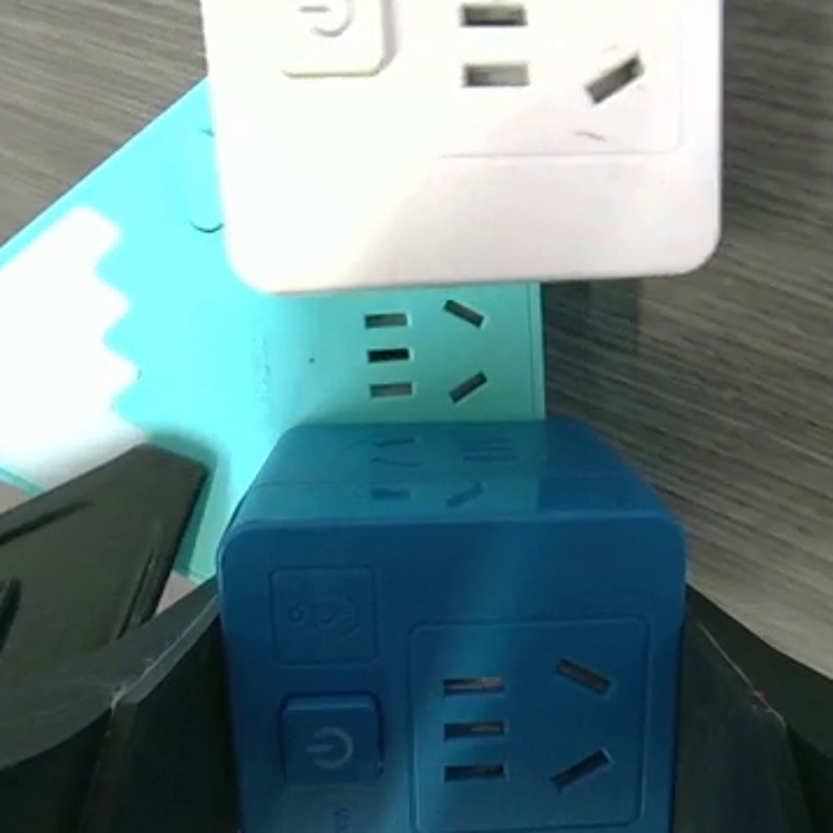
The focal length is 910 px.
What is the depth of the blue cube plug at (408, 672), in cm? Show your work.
Physical size ≈ 5.7 cm
Opposite edges: (231, 676), (675, 667)
Size in pixels = √((675 − 231)² + (676 − 667)²) = 444 px
Depth = focal length × physical size ÷ size in pixels = 910 × 5.7 ÷ 444 = 11.7 cm
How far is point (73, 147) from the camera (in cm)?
26.4
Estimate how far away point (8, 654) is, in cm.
15.0
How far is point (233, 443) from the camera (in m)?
0.163
